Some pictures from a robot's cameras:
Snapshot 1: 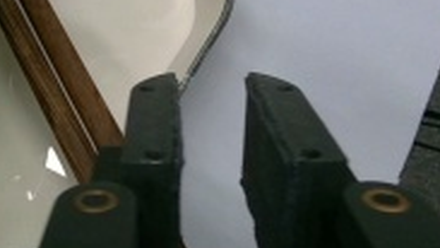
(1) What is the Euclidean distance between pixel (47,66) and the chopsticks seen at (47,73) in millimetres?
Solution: 2mm
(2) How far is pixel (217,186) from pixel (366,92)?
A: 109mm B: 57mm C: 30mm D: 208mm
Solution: B
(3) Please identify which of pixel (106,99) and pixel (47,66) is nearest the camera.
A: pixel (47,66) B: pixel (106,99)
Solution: A
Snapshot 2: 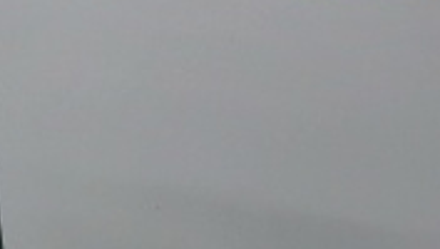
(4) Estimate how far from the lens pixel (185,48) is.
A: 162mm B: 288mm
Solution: B
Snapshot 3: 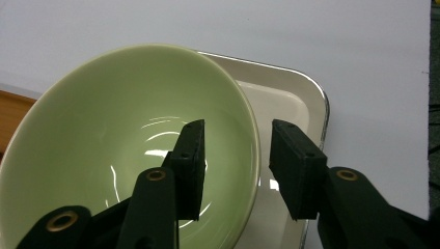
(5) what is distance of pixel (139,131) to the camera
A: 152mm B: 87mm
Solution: A
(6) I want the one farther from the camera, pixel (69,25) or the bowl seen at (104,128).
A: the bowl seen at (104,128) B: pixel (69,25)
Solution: B
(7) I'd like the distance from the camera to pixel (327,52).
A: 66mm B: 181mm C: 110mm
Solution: B
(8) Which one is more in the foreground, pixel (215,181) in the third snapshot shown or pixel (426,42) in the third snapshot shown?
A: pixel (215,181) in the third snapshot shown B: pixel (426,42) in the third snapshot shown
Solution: A
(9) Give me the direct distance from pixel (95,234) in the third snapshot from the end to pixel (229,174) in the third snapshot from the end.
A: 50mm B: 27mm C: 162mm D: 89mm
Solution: D
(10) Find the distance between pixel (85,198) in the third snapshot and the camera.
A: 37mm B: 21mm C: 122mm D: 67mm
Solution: C
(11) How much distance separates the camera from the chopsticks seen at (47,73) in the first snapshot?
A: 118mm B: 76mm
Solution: A
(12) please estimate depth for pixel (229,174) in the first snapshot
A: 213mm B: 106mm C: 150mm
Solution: C
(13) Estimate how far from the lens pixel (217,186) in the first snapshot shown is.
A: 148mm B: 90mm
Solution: A
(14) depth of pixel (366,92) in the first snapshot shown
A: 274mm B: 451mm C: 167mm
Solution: C
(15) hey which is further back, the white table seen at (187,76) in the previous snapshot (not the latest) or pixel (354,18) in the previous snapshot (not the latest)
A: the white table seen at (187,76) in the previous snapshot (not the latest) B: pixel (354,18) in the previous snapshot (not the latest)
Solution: B
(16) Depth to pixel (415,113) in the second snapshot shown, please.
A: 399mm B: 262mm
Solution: B
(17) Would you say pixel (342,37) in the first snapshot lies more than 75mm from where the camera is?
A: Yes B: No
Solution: A
